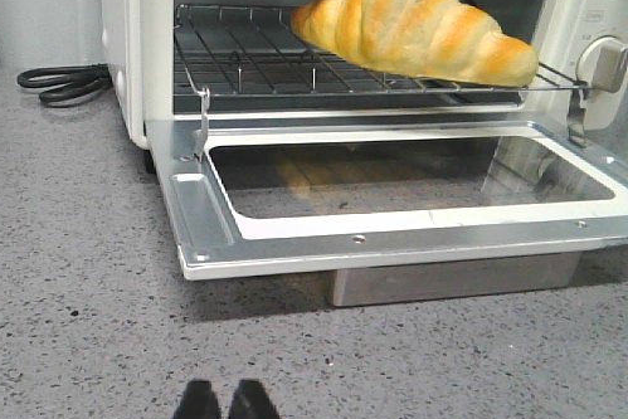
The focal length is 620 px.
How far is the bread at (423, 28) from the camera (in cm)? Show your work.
Actual span ≈ 14.9 cm
Opposite edges: (299, 7), (531, 48)
Span in pixels = √((531 - 299)² + (48 - 7)²) = 236 px
Depth = focal length · actual span / span in pixels = 620 · 14.9 / 236 = 39.1 cm
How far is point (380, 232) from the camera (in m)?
0.295
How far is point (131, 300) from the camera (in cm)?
30.2
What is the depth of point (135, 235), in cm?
35.4
